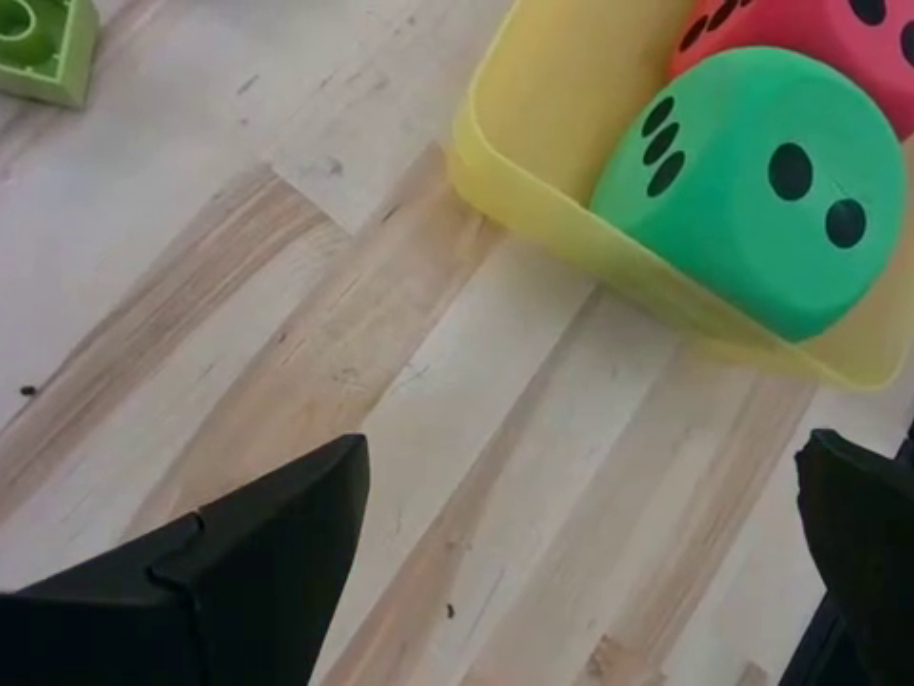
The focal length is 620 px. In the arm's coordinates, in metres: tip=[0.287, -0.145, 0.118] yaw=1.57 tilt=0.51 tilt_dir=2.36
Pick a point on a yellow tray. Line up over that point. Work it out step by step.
Yellow tray: at (570, 75)
Going straight down, the gripper lands at: (423, 400)
Error right in the image ~ 0.061 m
Error up in the image ~ 0.133 m
Image right, in the arm's axes = (cos(yaw), sin(yaw)) = (cos(1.57), sin(1.57)) = (0.001, 1.000)
Image up, in the arm's axes = (-sin(yaw), cos(yaw)) = (-1.000, 0.001)
Move = error right * image right + error up * image up = 0.061 * (0.001, 1.000) + 0.133 * (-1.000, 0.001) = (-0.133, 0.061) m
Goal = tip + move = (0.287, -0.145) + (-0.133, 0.061) = (0.154, -0.084) m
Distance to move = sqrt((-0.133)**2 + 0.061**2) = 0.146 m
Already lined up (within 0.02 m)? 0.146 >= 0.02, so no
